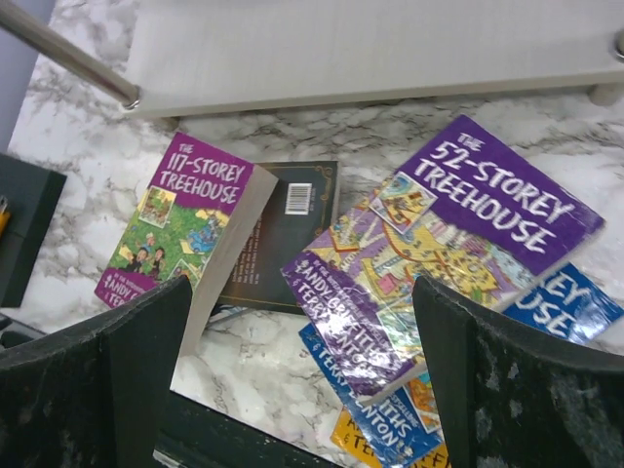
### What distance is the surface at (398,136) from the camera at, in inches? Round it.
~15 inches

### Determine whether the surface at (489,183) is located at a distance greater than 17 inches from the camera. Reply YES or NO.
NO

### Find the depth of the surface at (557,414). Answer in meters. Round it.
~0.06 meters

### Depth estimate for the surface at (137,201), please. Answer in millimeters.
~487 millimeters

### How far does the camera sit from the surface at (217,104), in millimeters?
~384 millimeters

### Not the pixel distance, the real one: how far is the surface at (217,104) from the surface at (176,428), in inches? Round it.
~14 inches

